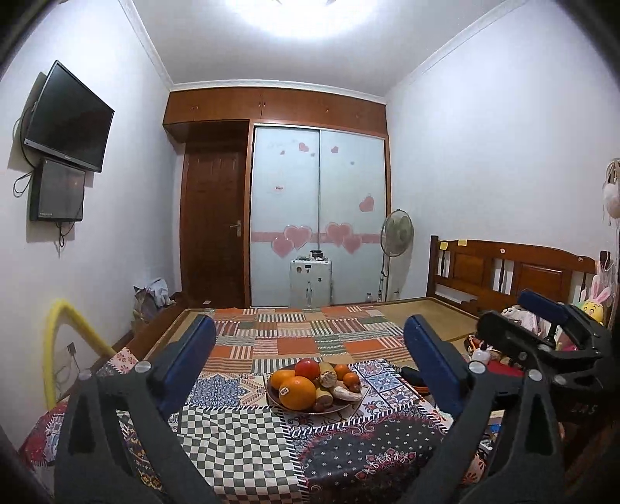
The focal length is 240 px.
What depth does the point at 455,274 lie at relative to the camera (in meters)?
1.52

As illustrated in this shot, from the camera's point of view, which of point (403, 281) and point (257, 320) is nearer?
point (257, 320)

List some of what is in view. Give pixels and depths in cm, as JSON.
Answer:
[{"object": "patterned cloth", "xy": [232, 438], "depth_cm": 28.8}, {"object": "small cabinet", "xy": [310, 282], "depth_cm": 203.7}, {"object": "fan", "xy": [395, 232], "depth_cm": 199.7}, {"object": "bed", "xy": [310, 330], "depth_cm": 122.4}, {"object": "fruit plate", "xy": [350, 403], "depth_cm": 36.8}]

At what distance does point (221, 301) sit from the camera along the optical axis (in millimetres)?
2772

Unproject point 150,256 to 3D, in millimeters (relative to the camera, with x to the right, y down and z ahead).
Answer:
(-1603, 57, 2002)

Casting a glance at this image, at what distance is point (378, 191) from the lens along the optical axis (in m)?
2.50

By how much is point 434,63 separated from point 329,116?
4.215ft

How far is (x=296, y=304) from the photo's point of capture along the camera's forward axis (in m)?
2.06

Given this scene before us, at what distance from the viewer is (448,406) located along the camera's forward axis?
0.230 ft

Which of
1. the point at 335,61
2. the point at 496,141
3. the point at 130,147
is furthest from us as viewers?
the point at 335,61

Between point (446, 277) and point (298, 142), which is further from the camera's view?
point (298, 142)

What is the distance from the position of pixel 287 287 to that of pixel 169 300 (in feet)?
3.85

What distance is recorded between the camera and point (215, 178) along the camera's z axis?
2.72 m

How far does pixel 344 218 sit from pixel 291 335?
61.56 inches

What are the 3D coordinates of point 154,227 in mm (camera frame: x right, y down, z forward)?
(-1622, -234, 2082)

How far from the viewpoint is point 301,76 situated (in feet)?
6.75

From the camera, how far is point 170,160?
236.8 centimetres
